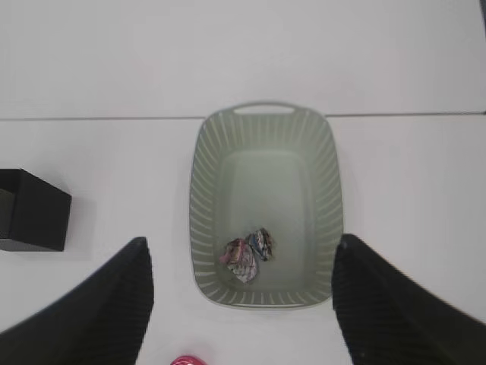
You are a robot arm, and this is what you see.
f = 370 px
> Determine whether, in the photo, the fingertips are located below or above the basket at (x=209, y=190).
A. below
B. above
A
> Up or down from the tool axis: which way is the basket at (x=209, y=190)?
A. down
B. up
A
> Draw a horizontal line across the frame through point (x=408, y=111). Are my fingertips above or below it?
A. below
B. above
A
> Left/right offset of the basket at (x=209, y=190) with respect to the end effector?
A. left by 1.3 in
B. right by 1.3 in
A
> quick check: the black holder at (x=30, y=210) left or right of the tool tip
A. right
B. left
B
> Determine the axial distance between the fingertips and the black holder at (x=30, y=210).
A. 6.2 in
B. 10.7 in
B
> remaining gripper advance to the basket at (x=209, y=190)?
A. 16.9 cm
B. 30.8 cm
B
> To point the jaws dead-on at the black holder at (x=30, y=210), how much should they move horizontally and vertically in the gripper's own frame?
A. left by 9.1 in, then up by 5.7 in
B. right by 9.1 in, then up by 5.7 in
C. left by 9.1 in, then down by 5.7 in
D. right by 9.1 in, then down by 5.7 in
C
